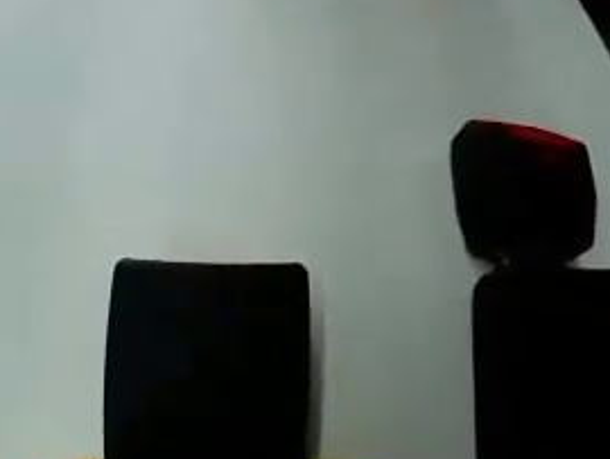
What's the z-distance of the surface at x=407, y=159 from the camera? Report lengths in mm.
~183 mm

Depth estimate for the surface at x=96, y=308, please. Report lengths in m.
~0.142 m

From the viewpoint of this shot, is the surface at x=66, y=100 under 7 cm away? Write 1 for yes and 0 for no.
0

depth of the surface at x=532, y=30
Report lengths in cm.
~23.6 cm

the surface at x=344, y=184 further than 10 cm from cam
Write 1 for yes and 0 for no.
1

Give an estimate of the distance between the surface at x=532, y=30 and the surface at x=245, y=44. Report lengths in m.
~0.167 m

